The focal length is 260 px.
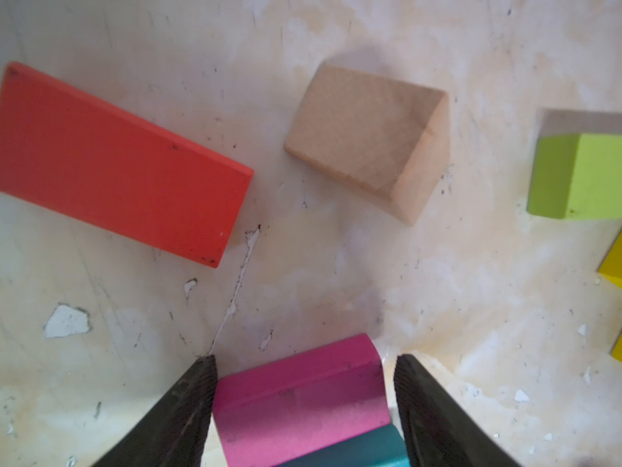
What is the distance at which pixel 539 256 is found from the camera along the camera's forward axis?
121mm

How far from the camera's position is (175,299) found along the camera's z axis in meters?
0.09

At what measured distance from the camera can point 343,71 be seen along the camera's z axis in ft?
0.26

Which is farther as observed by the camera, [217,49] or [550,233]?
[550,233]

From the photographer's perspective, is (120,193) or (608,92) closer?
(120,193)

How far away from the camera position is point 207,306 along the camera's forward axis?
91 mm

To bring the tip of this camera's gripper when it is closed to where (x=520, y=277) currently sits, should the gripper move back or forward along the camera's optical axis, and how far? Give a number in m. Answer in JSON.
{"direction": "forward", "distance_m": 0.024}

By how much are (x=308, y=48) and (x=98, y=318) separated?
10.6 cm

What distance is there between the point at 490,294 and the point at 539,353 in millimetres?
47

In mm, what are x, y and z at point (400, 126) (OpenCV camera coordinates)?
(24, -27, 71)

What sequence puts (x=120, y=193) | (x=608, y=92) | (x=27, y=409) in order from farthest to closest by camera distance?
(x=608, y=92)
(x=27, y=409)
(x=120, y=193)

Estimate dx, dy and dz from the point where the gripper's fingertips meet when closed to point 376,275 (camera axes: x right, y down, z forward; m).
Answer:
(0.029, -0.032, 0.008)

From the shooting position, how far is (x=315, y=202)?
0.09m

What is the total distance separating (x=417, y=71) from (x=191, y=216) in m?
0.09

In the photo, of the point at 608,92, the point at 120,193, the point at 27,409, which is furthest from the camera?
the point at 608,92

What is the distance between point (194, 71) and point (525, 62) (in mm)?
119

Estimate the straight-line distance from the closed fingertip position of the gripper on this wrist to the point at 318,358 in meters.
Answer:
0.008

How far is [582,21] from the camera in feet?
0.33

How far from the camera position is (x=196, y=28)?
7.4 cm

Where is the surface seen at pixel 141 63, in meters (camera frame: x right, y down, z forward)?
(-0.050, -0.047, 0.073)

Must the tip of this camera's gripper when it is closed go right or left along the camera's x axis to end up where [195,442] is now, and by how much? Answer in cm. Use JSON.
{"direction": "left", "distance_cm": 3.3}

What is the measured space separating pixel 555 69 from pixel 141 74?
149mm

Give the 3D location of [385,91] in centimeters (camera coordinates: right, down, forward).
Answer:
(2.1, -3.8, 7.3)

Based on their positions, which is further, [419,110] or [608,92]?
[608,92]

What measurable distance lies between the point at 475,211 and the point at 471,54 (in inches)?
2.15

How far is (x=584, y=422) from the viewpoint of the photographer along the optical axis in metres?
0.15

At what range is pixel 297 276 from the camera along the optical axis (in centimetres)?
9.8
